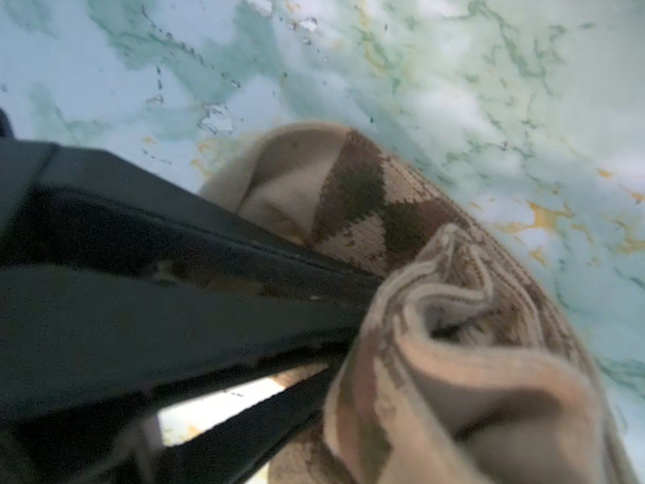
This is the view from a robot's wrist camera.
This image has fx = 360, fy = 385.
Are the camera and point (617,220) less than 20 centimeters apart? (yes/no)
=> Yes.
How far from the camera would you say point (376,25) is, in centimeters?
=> 10 centimeters.
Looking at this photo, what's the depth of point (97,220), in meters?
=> 0.08 meters.
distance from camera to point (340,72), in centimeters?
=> 11 centimeters.
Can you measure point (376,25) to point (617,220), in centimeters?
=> 9 centimeters.
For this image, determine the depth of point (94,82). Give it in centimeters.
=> 15 centimeters.
